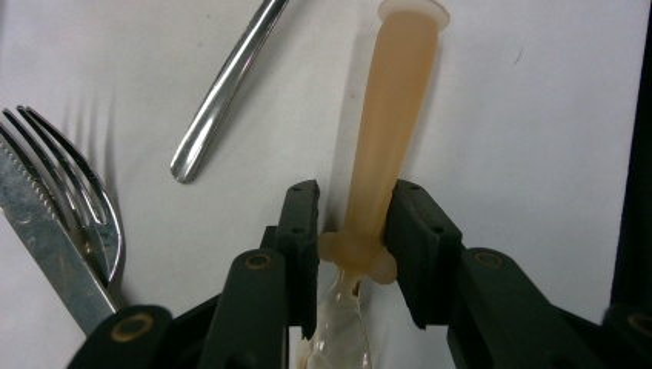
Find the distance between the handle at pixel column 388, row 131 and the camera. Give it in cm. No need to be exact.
That's 9 centimetres.
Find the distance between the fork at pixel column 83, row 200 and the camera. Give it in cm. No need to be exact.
That's 12 centimetres.
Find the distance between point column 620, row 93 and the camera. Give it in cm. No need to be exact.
That's 10 centimetres.
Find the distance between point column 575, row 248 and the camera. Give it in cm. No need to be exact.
That's 10 centimetres.
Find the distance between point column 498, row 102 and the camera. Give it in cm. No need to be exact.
That's 11 centimetres.
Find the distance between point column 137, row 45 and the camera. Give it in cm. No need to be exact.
That's 12 centimetres.
